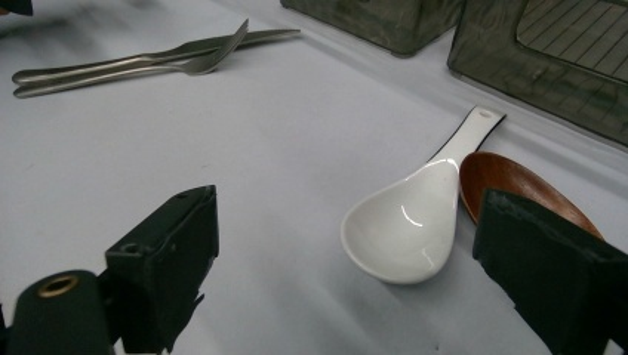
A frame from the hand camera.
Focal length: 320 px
Comparing how far the spot at pixel (x=51, y=252) and the spot at pixel (x=163, y=96) are from the camera, the nearer is the spot at pixel (x=51, y=252).
Seen from the camera, the spot at pixel (x=17, y=79) lies further off than the spot at pixel (x=501, y=73) by about seven centimetres.
The spot at pixel (x=234, y=315) lies at roughly thirteen centimetres from the camera.
Taking depth into account, the spot at pixel (x=51, y=252) and the spot at pixel (x=514, y=71) are twenty-six centimetres apart.
The estimated depth of the spot at pixel (x=514, y=71) from the camera is eighteen centimetres.
In camera coordinates, the spot at pixel (x=462, y=86) has a depth of twenty centimetres.
